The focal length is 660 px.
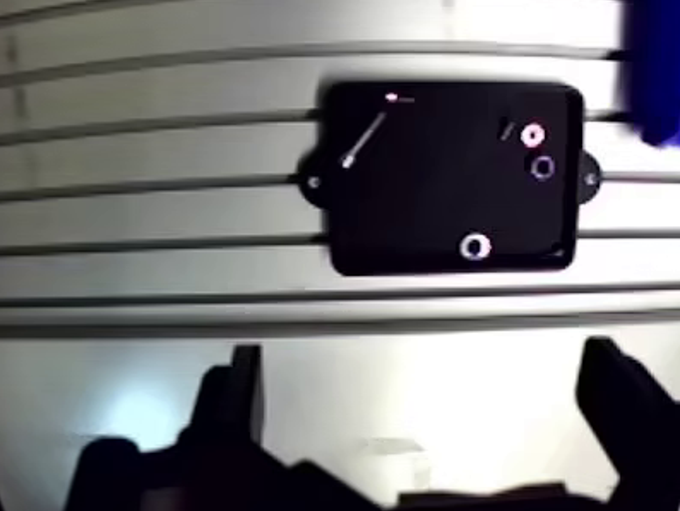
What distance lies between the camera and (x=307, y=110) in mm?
495

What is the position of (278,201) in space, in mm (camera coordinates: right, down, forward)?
(-48, -43, 517)

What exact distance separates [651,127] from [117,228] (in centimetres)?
43.7

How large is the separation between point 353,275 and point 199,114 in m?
0.174

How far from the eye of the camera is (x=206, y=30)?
46.8cm

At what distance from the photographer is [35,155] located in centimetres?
50.0

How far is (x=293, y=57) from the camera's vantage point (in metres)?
0.480

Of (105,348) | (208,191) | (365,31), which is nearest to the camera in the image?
(365,31)

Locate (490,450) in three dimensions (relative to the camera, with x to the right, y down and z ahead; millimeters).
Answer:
(143, 182, 590)

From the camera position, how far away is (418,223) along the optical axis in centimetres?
52.0

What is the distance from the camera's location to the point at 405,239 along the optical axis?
524 millimetres

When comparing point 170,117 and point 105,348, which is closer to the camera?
point 170,117

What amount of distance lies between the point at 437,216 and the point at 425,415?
0.601 ft

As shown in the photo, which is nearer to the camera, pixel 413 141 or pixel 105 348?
pixel 413 141

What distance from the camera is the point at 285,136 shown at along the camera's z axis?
0.499 meters

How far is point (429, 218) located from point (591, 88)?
17.0cm

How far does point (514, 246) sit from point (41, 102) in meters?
0.403

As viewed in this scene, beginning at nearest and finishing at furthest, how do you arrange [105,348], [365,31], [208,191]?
[365,31], [208,191], [105,348]

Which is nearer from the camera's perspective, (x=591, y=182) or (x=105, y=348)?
(x=591, y=182)

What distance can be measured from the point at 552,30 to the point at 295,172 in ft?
0.758

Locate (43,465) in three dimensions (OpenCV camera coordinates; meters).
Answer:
(-0.299, 0.212, 0.593)

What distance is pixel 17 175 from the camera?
506 millimetres

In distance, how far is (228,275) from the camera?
21.14 inches
